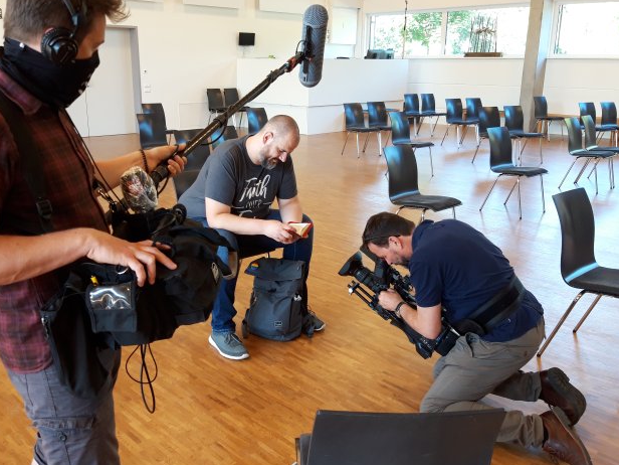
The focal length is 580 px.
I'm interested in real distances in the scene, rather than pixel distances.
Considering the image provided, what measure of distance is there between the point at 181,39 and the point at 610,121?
8315 mm

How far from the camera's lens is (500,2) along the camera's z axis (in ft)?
41.7

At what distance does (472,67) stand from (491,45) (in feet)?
1.99

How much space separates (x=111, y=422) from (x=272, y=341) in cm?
190

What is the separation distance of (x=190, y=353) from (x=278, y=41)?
39.1ft

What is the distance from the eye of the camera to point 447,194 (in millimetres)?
6852

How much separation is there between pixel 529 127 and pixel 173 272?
1229 cm

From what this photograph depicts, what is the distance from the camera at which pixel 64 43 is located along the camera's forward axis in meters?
1.08

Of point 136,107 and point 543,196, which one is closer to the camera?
point 543,196

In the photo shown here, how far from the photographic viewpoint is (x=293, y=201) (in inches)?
128

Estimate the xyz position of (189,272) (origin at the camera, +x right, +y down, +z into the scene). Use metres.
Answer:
(-0.25, 0.08, 1.22)

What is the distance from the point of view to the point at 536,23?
1185 cm

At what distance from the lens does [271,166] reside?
3041 millimetres

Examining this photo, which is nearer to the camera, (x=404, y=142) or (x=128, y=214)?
(x=128, y=214)

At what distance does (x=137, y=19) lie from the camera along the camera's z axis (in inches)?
443

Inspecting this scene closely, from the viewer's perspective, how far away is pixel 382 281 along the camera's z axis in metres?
2.63

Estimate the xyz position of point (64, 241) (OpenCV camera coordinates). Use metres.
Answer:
(-0.47, 0.02, 1.09)

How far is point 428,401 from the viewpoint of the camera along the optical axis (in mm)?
2424

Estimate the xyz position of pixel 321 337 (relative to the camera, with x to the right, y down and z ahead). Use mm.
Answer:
(65, 602, 3339)

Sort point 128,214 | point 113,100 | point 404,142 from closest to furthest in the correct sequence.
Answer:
point 128,214 → point 404,142 → point 113,100

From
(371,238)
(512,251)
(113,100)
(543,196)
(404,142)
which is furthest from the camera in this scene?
(113,100)

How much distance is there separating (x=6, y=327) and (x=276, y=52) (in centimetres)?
1342

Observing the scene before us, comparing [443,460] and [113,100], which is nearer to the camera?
[443,460]
